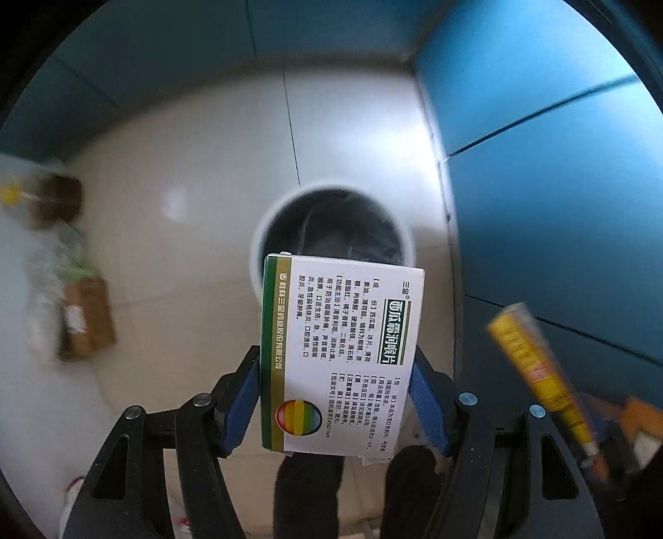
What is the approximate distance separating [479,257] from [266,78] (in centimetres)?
74.9

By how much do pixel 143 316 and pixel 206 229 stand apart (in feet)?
1.13

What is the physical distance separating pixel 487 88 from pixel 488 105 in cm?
3.4

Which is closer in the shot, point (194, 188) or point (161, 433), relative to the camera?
point (161, 433)

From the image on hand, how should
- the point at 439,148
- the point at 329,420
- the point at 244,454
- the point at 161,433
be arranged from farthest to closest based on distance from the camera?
1. the point at 244,454
2. the point at 439,148
3. the point at 329,420
4. the point at 161,433

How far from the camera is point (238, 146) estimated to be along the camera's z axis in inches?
22.81

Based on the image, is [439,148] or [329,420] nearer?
[329,420]

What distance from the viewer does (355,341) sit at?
99mm

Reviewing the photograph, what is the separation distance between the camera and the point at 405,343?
3.88 inches

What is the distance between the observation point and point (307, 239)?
48.5 cm

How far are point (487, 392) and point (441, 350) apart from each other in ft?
0.80

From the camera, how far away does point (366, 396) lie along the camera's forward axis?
0.10 m

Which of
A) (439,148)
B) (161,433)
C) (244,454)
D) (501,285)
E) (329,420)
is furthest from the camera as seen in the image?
(244,454)

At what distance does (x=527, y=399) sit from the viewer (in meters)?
0.34

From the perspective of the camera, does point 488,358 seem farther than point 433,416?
Yes

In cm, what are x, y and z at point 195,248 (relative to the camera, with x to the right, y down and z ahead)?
(-36.9, -7.8, 60.0)

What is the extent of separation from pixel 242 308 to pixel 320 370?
0.59 metres

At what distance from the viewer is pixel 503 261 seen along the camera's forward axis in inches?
15.90

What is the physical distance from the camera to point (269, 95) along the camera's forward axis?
0.57 meters

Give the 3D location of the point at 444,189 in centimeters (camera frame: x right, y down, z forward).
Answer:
(27.6, -22.0, 55.8)

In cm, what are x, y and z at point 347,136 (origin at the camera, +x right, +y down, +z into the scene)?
(3.8, -38.3, 61.1)

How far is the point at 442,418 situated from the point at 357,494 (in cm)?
102.4

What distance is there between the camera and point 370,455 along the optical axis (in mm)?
99
